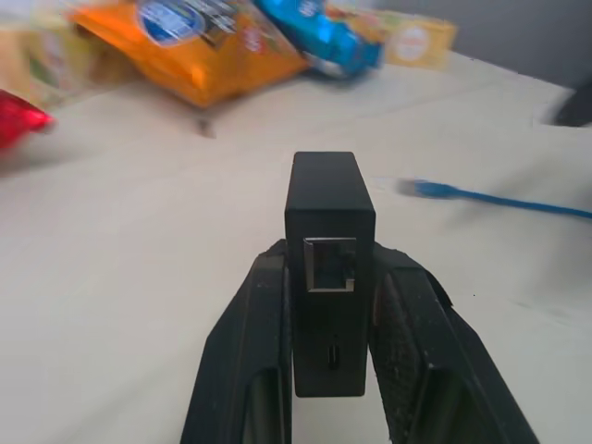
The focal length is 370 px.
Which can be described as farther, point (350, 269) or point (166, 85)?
point (166, 85)

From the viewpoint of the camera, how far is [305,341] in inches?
3.35

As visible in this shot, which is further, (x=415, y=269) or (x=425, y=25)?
(x=425, y=25)

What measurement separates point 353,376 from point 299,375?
13 mm

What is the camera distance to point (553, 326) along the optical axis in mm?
187

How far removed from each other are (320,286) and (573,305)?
0.194 m

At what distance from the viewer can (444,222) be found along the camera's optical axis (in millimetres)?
244

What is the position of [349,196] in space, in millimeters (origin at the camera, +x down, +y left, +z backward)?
(-6, -12, -83)

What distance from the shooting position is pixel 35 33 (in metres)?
0.276

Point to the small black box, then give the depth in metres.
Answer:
(331, 242), 0.077 metres

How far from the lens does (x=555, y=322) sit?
18.9 cm

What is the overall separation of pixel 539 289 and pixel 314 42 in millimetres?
319

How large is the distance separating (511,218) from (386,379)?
0.751 ft

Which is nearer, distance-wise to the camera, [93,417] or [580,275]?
[93,417]

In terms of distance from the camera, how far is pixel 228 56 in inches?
12.51

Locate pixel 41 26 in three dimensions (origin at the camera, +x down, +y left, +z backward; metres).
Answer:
(-0.153, 0.196, -0.277)

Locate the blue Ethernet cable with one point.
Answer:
(490, 197)

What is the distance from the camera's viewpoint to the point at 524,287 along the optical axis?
20.6cm

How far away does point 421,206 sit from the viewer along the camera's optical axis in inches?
10.03
